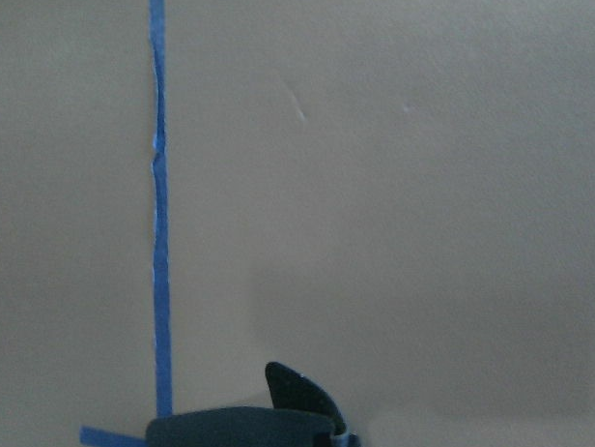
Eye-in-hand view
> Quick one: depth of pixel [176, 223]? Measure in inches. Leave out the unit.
8.9
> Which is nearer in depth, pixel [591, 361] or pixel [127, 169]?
pixel [591, 361]
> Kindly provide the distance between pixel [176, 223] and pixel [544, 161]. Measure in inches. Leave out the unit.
6.5
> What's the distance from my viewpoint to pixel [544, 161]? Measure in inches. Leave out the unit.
6.4
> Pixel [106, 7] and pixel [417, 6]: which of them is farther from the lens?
pixel [106, 7]
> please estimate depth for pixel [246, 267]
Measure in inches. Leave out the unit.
8.3
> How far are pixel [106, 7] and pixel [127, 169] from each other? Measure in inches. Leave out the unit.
3.6
